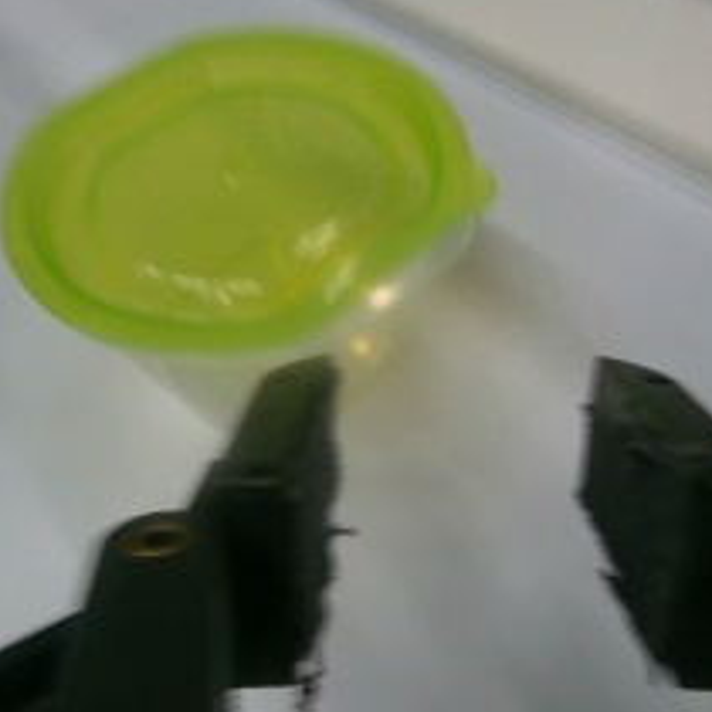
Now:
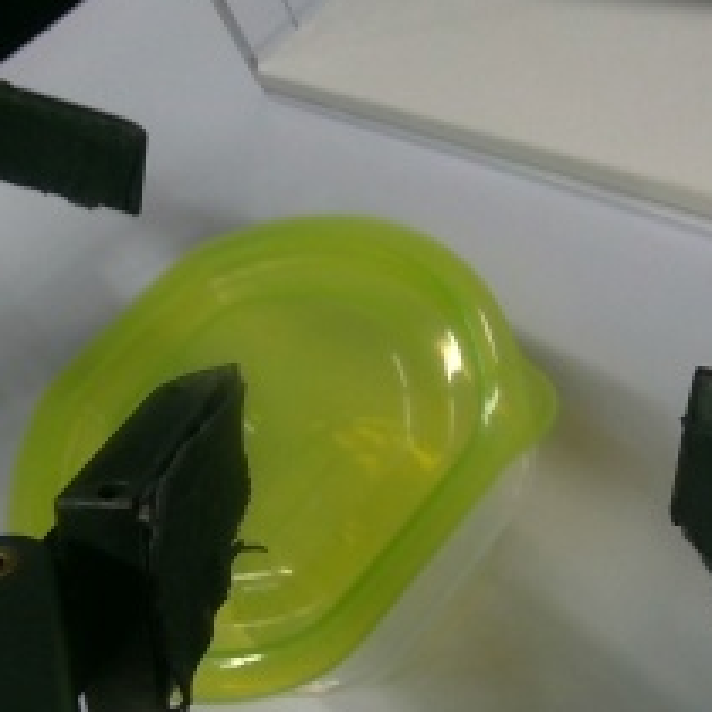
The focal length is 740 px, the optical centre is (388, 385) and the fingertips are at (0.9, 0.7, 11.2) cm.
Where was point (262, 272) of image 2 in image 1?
[262, 69]
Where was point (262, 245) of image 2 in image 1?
[264, 46]
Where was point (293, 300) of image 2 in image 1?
[285, 96]
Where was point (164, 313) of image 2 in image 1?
[164, 82]
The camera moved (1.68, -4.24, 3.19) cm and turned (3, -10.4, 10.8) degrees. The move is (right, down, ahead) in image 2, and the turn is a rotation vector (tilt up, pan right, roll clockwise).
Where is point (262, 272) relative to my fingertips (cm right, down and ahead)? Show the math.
In image 1: (262, 69)
Lens distortion: small
With the camera's turn undone = (262, 69) rotated by (-3, 10.4, -10.8) degrees = (347, 135)
Shift in y = 135 − 272 = -137 px
Pixels from centre = 135 − 385 = -250 px
Depth = (focal length × move down − pixels from centre × move ahead) ÷ shift = (740 × (-4.24) − (-250) × 3.19) ÷ (-137) = (-3137.6 − (-797.5)) ÷ (-137) = -2340.1 ÷ (-137) = 17.1 cm
Right of the camera = (x − centre x) × depth ÷ focal length = (262 − 388) × 17.1 ÷ 740 = -2.9 cm
Down from the camera = (y − centre y) × depth ÷ focal length = (272 − 385) × 17.1 ÷ 740 = -2.6 cm
Offset = (right, down, depth) − fingertips = (-2.9, -2.6, 17.1) − (0.9, 0.7, 11.2) = (-3.8, -3.3, 5.9) cm
Between the fingers? no
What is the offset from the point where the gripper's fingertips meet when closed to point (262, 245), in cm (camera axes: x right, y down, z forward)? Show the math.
In image 1: (264, 46)
Lens distortion: small
With the camera's turn undone = (264, 46) rotated by (-3, 10.4, -10.8) degrees = (345, 114)
Shift in y = 114 − 245 = -131 px
Pixels from centre = 114 − 385 = -271 px
Depth = (focal length × move down − pixels from centre × move ahead) ÷ shift = (740 × (-4.24) − (-271) × 3.19) ÷ (-131) = (-3137.6 − (-864.49)) ÷ (-131) = -2273.11 ÷ (-131) = 17.4 cm
Right of the camera = (x − centre x) × depth ÷ focal length = (262 − 388) × 17.4 ÷ 740 = -3.0 cm
Down from the camera = (y − centre y) × depth ÷ focal length = (245 − 385) × 17.4 ÷ 740 = -3.3 cm
Offset = (right, down, depth) − fingertips = (-3.0, -3.3, 17.4) − (0.9, 0.7, 11.2) = (-3.9, -4.0, 6.2) cm
Between the fingers? no
